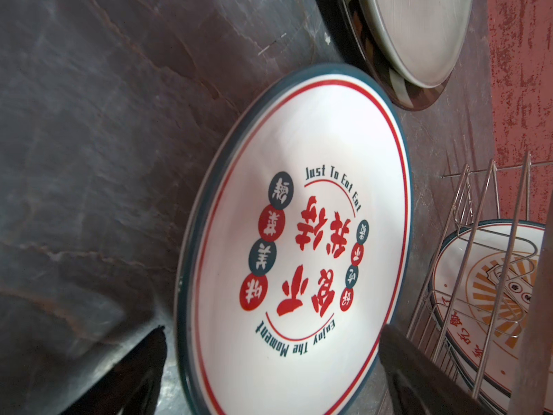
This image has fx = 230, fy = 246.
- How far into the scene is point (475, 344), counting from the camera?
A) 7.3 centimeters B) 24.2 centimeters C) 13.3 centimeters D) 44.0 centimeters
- B)
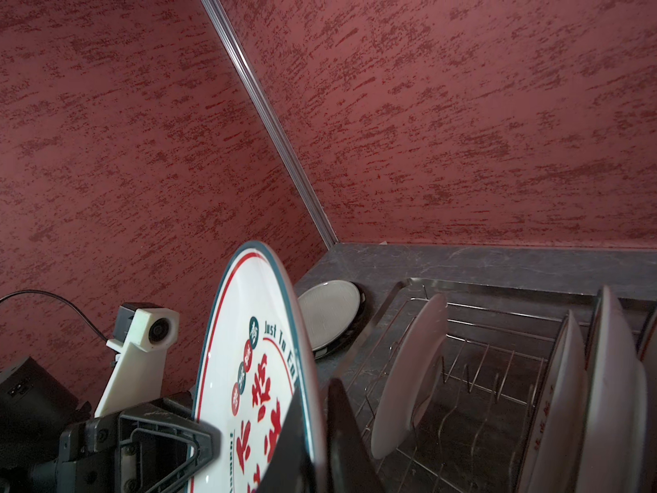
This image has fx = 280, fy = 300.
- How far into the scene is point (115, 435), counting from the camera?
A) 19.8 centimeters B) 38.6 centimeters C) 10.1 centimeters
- A)
